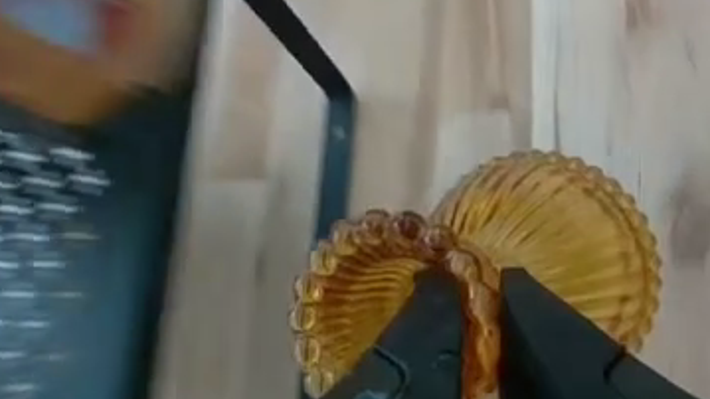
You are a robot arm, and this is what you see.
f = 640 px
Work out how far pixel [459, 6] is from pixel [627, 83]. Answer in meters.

Roughly 0.085 m in a straight line.

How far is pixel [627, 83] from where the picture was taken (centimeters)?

Estimated at 26.0 cm.

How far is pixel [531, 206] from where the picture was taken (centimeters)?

Roughly 12.5 cm.

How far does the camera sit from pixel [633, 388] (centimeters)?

Roughly 6.4 cm.

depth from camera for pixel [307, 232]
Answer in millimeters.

It's about 291 mm away.

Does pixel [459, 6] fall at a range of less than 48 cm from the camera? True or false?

true

